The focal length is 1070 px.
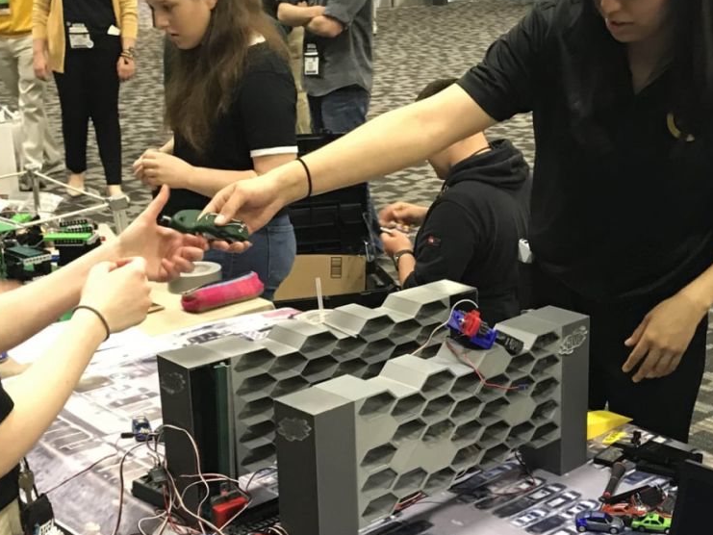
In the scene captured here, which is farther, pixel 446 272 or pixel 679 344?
pixel 446 272

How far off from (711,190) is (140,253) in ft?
2.98

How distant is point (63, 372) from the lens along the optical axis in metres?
1.31

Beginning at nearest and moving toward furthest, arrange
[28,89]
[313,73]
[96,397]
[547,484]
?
[547,484] → [96,397] → [313,73] → [28,89]

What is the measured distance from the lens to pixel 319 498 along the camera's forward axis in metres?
1.30

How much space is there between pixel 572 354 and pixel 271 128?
1.17 metres

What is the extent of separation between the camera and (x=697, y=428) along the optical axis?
3053mm

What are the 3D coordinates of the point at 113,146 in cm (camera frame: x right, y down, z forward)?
(-117, -58, 543)

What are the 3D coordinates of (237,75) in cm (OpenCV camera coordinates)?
(-27, -44, 254)

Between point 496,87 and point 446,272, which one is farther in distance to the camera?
point 446,272

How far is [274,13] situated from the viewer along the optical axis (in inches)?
215

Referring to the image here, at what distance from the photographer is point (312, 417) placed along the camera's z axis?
127 cm

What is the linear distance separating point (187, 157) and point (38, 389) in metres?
1.43

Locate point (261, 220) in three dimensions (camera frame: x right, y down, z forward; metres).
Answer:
(-0.15, -0.07, 1.76)

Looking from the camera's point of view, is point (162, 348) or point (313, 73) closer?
point (162, 348)

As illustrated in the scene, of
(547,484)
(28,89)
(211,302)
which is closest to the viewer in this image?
(547,484)

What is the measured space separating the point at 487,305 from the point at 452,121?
0.62m

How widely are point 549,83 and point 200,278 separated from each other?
40.2 inches

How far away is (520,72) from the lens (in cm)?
181

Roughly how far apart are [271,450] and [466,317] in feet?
1.13

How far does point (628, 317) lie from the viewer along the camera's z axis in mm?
1780

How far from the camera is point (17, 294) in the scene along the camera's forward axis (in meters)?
1.59

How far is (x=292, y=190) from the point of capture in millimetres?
1745
